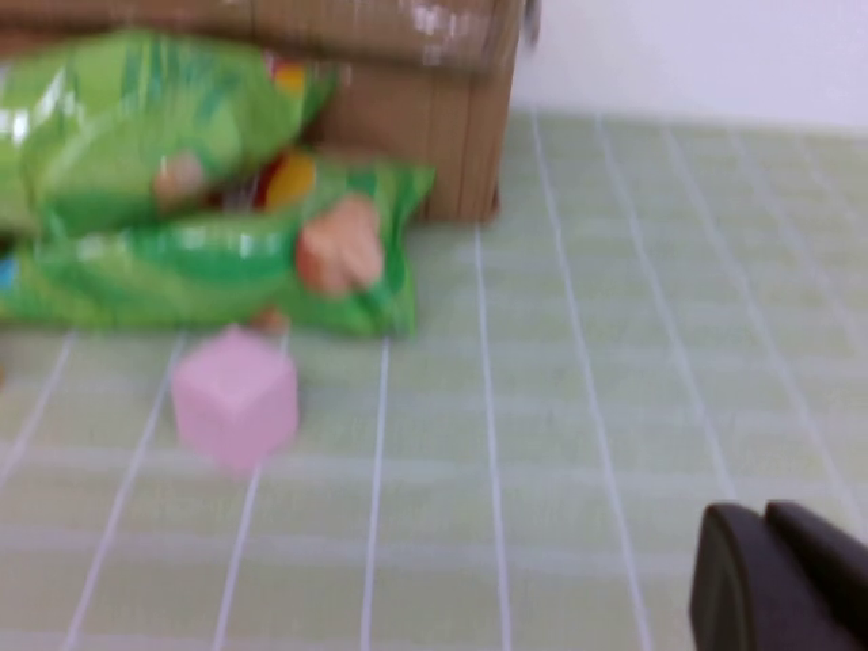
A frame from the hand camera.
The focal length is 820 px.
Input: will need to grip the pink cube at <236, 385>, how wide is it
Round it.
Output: 6 centimeters wide.
